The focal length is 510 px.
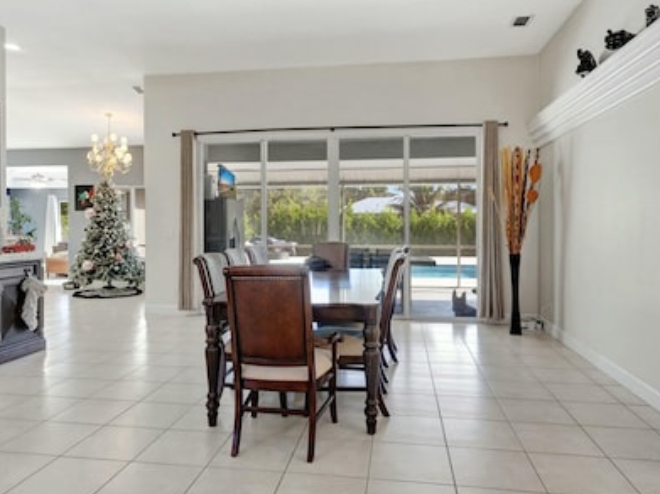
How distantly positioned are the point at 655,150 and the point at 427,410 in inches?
89.0

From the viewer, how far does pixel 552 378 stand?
162 inches

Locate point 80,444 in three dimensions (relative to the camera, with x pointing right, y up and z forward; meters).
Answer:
(-1.39, -1.09, 2.87)

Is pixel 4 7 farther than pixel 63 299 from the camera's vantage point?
No

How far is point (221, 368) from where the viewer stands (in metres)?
3.38

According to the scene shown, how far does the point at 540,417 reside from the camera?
10.9ft

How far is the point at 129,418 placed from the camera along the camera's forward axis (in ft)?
10.7

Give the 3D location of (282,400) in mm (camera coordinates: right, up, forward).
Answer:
(-284, -909, 3082)

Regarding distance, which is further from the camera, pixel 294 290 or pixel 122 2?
pixel 122 2

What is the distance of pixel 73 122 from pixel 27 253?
18.3ft

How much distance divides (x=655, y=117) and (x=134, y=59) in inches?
214

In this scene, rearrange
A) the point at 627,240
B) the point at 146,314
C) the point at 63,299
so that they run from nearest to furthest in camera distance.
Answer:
the point at 627,240 → the point at 146,314 → the point at 63,299

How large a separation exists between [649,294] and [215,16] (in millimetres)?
4318

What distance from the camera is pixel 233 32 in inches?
207

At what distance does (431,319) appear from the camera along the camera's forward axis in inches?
255

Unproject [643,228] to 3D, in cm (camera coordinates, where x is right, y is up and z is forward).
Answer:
(215, 13, 355)

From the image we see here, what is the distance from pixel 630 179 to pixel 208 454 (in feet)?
11.1

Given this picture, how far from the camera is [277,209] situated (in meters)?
6.80

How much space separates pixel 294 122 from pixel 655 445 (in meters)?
5.06

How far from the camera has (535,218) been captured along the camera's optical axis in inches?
242

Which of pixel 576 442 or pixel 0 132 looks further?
pixel 0 132

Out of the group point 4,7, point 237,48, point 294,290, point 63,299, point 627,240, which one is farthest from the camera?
point 63,299

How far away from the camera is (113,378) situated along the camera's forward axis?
13.6ft
